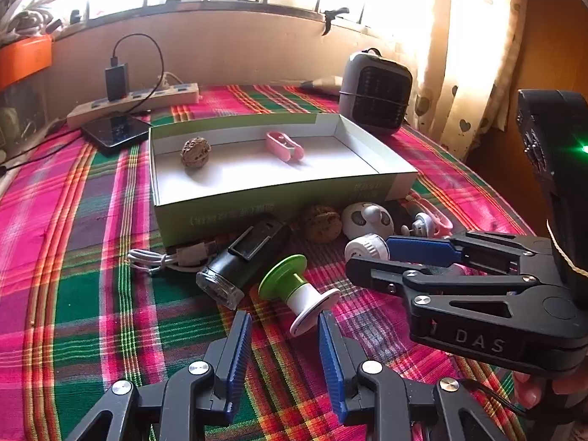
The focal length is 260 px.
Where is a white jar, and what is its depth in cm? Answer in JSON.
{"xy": [366, 246], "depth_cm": 15.9}
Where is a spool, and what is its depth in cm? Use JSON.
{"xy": [297, 288], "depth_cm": 13.8}
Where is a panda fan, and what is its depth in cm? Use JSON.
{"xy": [367, 220], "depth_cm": 18.9}
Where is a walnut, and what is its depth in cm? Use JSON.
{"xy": [195, 151], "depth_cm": 21.6}
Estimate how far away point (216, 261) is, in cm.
14.2
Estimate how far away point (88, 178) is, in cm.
21.2
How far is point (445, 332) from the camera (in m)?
0.079
